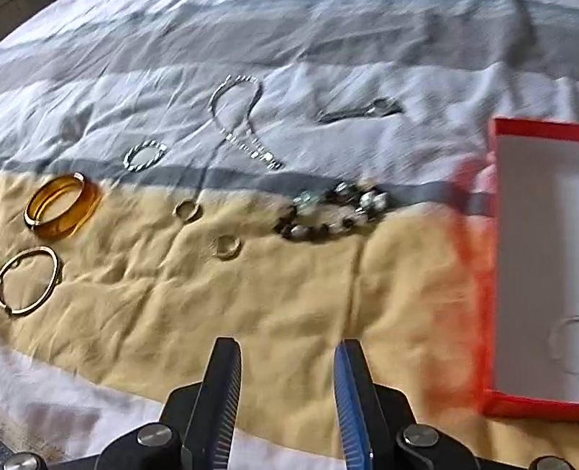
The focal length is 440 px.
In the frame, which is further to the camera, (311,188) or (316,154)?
(316,154)

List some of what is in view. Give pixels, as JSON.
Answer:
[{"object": "silver chain", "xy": [242, 118]}, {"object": "small silver bracelet", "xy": [578, 346]}, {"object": "beaded bracelet", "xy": [335, 208]}]

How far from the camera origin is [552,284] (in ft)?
0.802

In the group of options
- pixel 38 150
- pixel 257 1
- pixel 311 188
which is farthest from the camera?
pixel 257 1

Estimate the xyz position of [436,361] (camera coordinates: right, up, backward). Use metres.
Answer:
(0.082, -0.070, -0.230)

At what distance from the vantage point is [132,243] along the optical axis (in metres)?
0.334

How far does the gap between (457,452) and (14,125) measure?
0.645 metres

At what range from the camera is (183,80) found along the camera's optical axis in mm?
491

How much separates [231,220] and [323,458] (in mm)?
186

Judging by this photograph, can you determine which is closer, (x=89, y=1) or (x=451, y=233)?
(x=451, y=233)

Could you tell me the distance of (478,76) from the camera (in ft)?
1.286

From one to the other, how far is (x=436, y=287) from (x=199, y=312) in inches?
5.96

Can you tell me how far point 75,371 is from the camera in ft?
0.852

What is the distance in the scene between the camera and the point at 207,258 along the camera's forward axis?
0.312 m

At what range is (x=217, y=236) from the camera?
0.321 m

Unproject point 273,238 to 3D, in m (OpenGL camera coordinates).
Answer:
(-0.011, -0.003, -0.313)

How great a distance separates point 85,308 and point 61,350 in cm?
3.7

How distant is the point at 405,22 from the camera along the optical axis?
1.655ft
